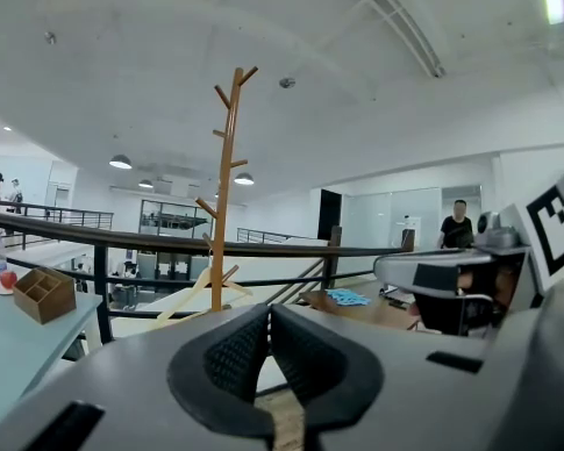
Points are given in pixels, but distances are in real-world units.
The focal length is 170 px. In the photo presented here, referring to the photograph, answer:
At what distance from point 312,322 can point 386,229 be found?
4.917 metres

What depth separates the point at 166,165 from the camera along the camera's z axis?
4939 mm

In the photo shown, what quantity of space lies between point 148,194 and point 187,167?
6.430ft

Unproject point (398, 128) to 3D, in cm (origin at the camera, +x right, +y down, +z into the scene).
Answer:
(191.6, -155.0, 237.8)

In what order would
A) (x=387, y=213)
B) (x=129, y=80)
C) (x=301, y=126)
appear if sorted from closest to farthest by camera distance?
(x=129, y=80)
(x=301, y=126)
(x=387, y=213)

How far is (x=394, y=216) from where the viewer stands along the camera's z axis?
410.0 centimetres

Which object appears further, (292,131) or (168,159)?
(168,159)

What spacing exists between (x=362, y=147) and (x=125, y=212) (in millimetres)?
7431

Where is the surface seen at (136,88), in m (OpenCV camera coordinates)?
(-2.541, -2.436, 2.012)

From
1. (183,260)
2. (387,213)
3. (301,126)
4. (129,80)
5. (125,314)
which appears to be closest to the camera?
(125,314)

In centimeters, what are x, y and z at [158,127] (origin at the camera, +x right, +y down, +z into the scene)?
(-281.1, -227.0, 315.5)

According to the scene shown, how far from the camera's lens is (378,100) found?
8.339ft

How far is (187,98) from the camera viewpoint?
255.2 cm

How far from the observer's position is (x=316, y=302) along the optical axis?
3.158 feet

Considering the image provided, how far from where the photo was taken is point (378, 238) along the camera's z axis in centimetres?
431.4

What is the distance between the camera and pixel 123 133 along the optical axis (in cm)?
298.0

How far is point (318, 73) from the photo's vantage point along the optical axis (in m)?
2.209

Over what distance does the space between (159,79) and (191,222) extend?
214.93 inches

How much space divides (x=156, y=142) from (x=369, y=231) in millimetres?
6126

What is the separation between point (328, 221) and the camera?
439.0 centimetres

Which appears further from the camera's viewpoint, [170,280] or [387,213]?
[387,213]

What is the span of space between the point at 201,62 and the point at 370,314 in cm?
353.2

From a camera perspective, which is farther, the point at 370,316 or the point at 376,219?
the point at 376,219
